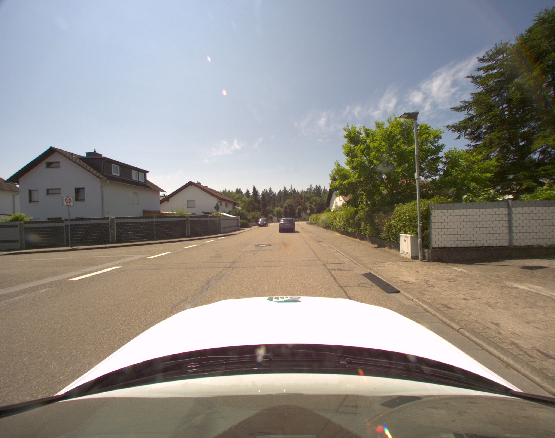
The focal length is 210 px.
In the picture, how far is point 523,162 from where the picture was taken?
1366 cm

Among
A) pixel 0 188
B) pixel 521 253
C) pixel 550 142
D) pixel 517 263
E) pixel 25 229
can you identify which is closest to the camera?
pixel 517 263

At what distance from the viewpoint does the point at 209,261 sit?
290 inches

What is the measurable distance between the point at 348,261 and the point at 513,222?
532cm

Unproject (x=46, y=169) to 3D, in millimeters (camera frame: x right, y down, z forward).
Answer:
(-22431, -4571, 19826)

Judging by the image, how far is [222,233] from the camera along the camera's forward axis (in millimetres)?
21722

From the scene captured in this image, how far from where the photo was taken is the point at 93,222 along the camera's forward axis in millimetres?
14771

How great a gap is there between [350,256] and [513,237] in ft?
16.6

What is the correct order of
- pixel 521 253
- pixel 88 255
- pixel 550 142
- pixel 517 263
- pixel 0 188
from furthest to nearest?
pixel 0 188, pixel 550 142, pixel 88 255, pixel 521 253, pixel 517 263

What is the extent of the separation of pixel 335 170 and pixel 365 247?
447 cm

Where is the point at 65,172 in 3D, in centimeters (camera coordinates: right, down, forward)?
(-2053, -426, 1975)

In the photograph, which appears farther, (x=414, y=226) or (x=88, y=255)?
(x=88, y=255)

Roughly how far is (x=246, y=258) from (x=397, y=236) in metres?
6.07

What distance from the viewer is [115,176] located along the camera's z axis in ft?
72.5

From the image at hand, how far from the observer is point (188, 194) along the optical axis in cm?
3689

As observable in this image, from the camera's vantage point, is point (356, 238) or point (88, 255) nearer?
point (88, 255)

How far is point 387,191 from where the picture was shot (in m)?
13.0

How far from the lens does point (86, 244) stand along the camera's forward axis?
44.6 feet

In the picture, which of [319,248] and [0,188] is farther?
[0,188]

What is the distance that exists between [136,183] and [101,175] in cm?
457

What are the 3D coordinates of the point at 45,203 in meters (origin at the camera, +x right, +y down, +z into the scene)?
(-22.51, -1.32, 19.84)

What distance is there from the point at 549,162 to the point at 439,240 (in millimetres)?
11902

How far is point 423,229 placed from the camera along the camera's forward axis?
7.52m
